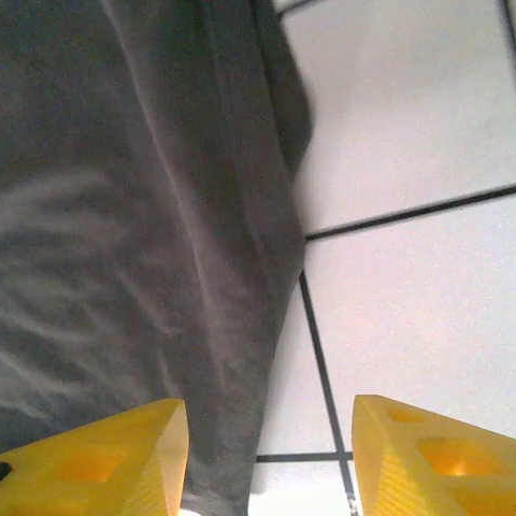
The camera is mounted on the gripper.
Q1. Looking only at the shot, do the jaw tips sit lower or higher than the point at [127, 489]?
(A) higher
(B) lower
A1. A

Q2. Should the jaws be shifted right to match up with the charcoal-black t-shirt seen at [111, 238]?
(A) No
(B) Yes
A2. A

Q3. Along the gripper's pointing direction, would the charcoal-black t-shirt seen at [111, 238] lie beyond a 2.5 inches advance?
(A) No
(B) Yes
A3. B

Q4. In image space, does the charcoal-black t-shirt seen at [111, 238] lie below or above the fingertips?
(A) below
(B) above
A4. B

